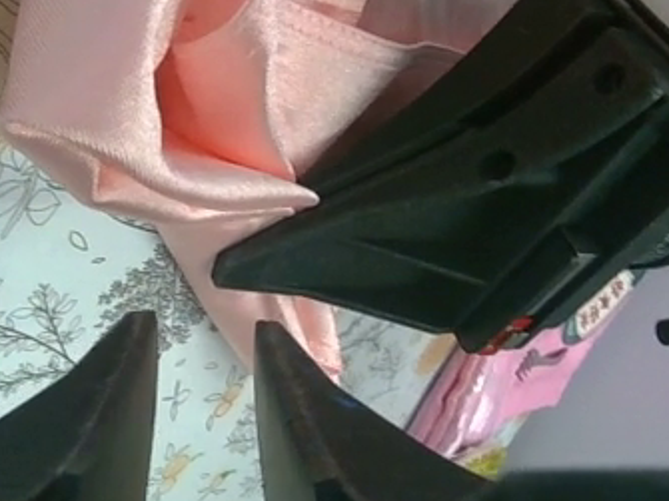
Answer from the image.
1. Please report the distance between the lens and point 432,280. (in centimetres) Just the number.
24.5
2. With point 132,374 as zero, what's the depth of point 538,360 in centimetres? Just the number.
55.8
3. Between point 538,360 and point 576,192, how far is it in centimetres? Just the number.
47.5
